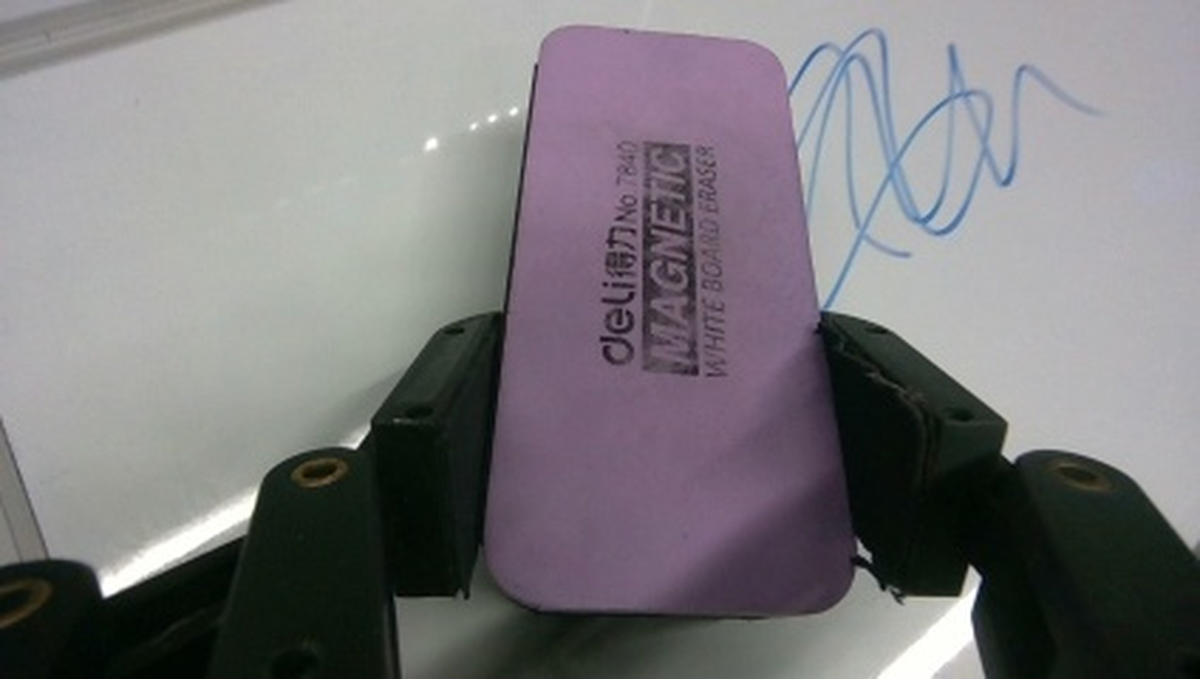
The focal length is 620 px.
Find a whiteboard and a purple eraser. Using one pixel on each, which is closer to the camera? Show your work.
Whiteboard: at (264, 159), depth ≈ 14.3 cm
Purple eraser: at (669, 510), depth ≈ 7.9 cm
Comparison: 7.9 < 14.3
Closer to the camera: purple eraser
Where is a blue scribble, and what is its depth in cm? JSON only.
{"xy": [856, 74], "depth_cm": 18.2}
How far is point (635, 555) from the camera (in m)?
0.08
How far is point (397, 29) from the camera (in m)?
0.17
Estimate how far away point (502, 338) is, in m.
0.09
